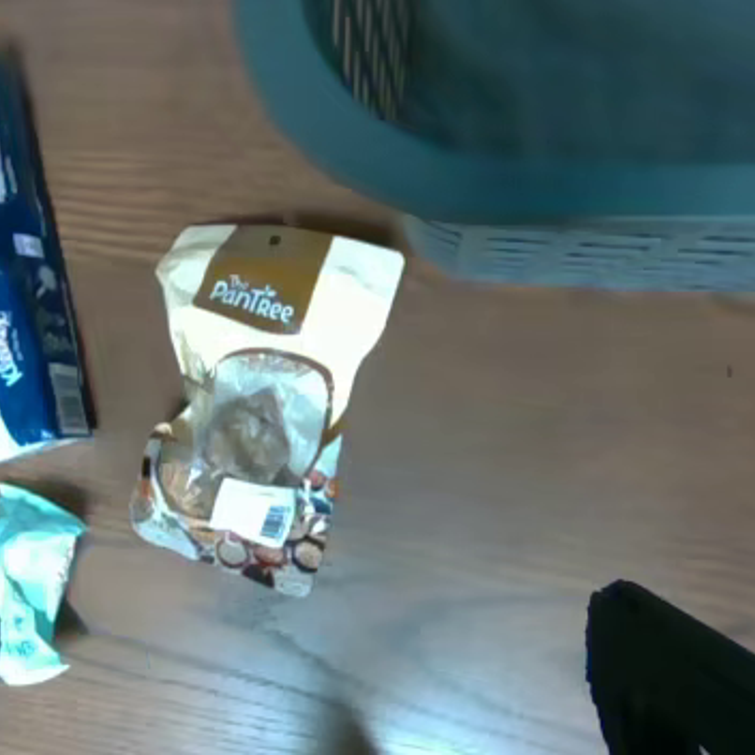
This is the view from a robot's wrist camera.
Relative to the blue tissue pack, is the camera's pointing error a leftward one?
No.
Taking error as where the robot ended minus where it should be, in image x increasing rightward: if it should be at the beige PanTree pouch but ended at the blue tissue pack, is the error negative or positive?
Negative.
